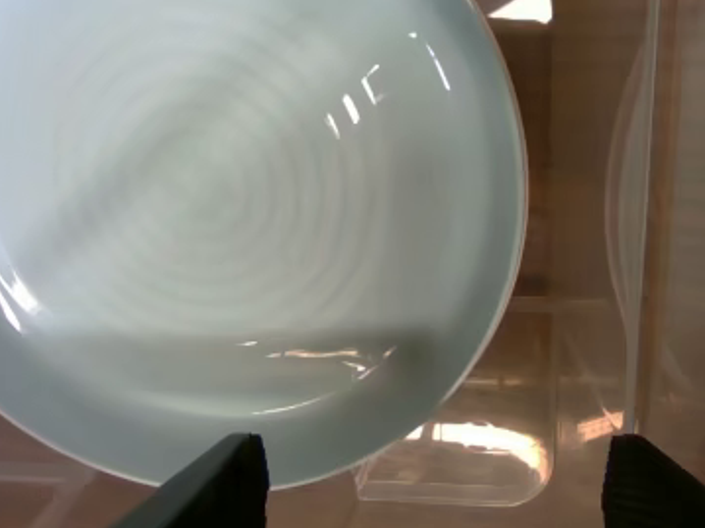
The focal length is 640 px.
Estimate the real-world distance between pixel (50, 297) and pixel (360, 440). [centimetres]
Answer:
11.5 centimetres
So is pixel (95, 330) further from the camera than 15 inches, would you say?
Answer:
No
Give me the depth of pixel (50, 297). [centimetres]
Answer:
22.6 centimetres
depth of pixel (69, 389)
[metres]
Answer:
0.225 metres
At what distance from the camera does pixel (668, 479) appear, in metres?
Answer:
0.073 metres
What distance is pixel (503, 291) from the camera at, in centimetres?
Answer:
17.4 centimetres
